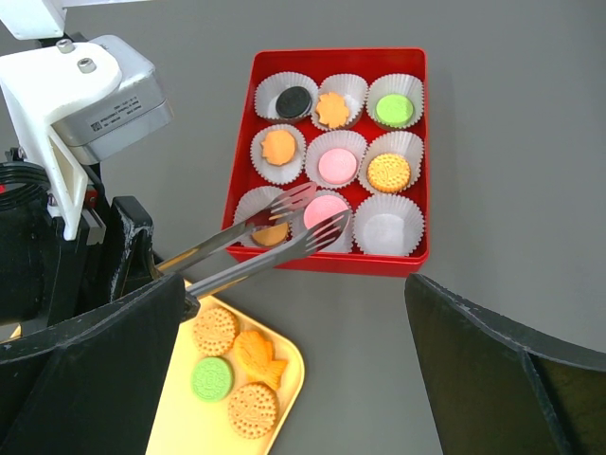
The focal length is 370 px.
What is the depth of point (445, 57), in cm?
47.5
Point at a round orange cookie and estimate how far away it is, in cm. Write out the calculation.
Position in the image: (253, 403)
Edge pixels: (228, 410), (277, 410)
Size in pixels = 277 - 228 = 49 px
True size: about 4.8 cm
Depth = focal length * true size / size in pixels = 370 * 4.8 / 49 = 36.2 cm
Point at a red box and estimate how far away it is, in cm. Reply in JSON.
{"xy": [371, 63], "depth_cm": 44.2}
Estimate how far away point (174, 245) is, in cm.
43.7
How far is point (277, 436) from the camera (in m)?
0.35
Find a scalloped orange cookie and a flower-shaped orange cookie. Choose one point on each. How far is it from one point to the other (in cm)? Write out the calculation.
Scalloped orange cookie: at (215, 326), depth: about 38.4 cm
Flower-shaped orange cookie: at (331, 108), depth: about 44.9 cm
Gap in the image plane: about 27.7 cm
Depth gap = 44.9 - 38.4 = 6.5 cm
Total distance = sqrt(gap in the image plane^2 + depth gap^2) = sqrt(27.7^2 + 6.5^2) = 28.5 cm
